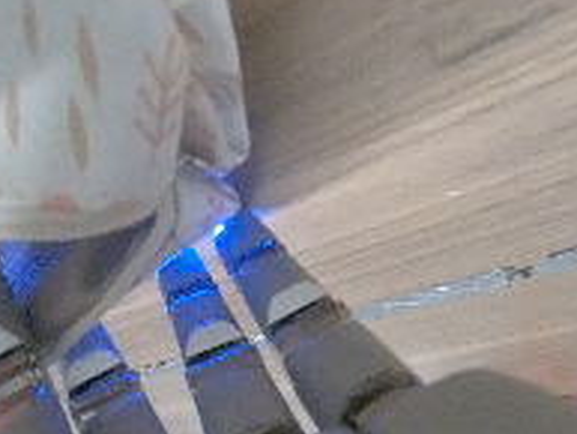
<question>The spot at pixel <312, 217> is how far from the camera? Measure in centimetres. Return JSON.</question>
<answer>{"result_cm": 20.1}</answer>
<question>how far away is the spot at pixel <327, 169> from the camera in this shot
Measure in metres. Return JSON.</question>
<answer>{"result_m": 0.179}</answer>
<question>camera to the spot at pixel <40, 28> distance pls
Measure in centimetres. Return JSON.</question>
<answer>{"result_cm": 8.9}</answer>
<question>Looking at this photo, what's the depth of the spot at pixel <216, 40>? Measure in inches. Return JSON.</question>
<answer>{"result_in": 4.5}</answer>
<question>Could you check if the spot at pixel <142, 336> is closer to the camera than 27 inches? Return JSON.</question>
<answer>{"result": true}</answer>
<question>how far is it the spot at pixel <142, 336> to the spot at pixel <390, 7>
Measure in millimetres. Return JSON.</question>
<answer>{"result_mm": 190}</answer>
